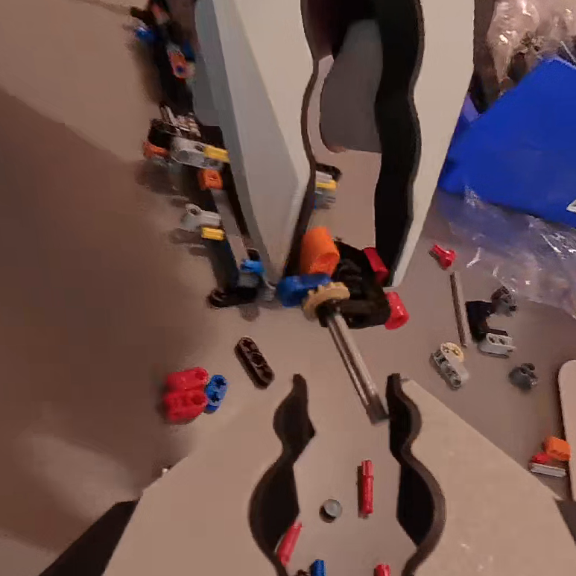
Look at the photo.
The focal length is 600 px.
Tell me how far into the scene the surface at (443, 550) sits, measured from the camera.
76 millimeters
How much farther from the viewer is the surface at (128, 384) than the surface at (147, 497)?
137 millimeters
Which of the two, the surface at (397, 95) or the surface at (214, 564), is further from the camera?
the surface at (397, 95)
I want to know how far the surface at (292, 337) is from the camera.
280 millimeters
